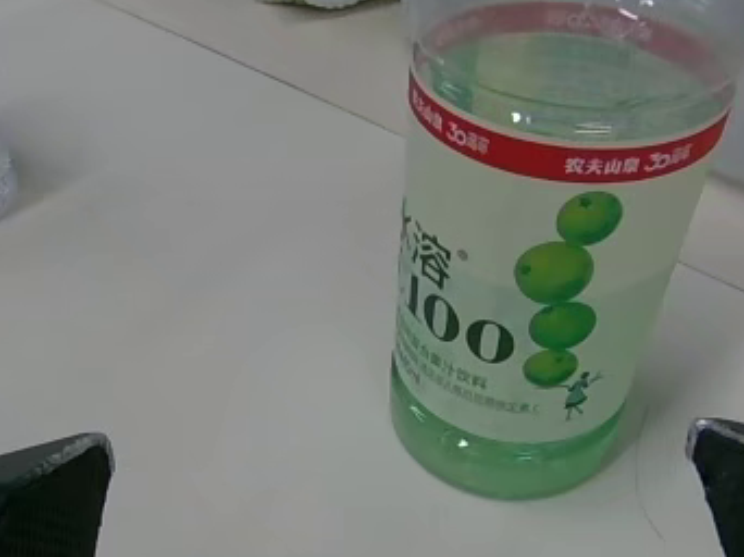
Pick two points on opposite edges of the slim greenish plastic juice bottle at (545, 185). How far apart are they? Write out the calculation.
Physical size ≈ 5.6 cm
Edges: (407, 181), (699, 191)
Size in the image = √((699 − 407)² + (191 − 181)²) = 292 px
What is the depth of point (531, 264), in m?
0.165
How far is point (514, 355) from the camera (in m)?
0.182
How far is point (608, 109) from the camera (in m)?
0.144
